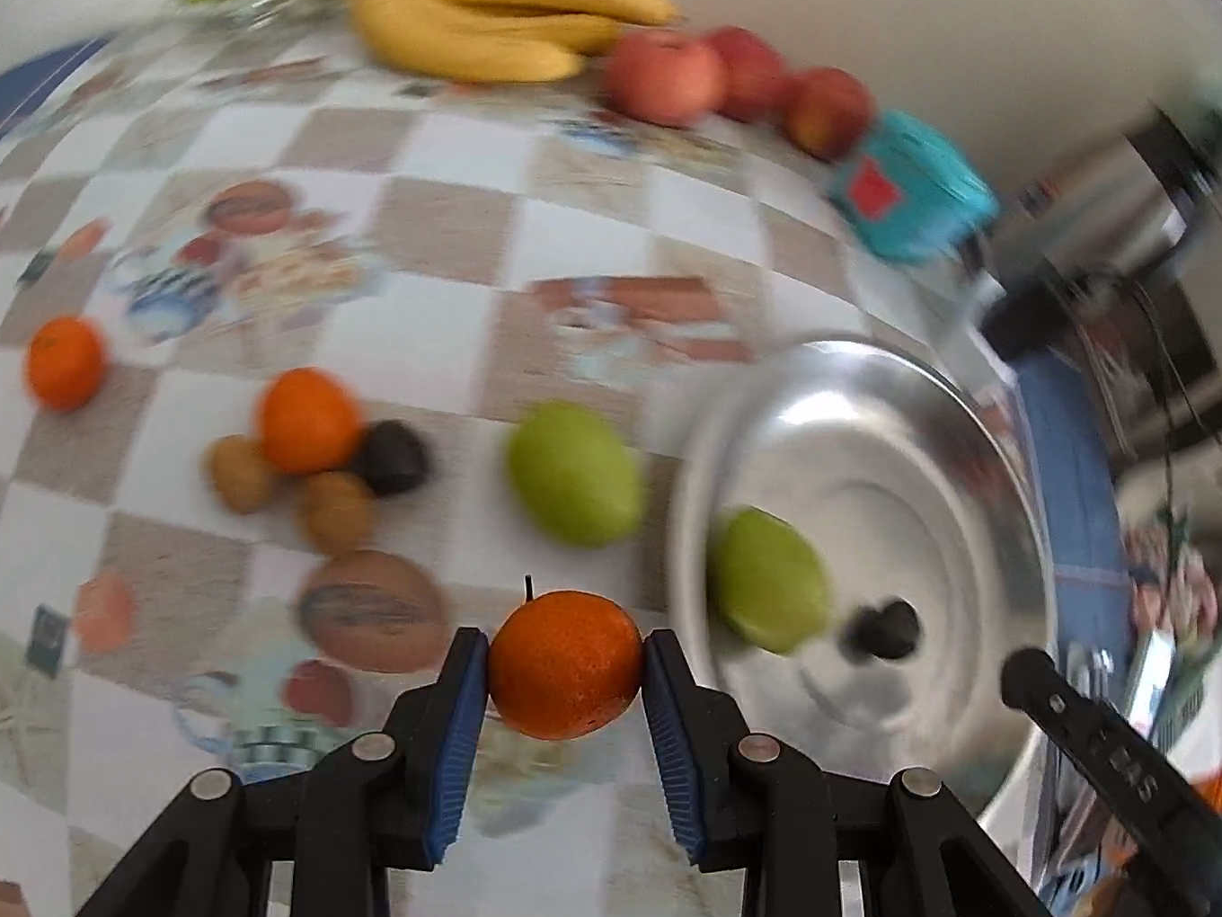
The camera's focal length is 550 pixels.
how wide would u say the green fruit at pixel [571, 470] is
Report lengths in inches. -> Approximately 1.8 in.
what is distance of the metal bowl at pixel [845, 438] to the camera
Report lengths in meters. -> Approximately 0.233 m.
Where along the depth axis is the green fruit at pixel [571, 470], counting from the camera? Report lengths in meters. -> Approximately 0.162 m.
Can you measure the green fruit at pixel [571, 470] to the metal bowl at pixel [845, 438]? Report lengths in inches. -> Approximately 5.9 in.
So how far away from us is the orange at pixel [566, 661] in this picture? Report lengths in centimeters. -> Approximately 10.6 cm.
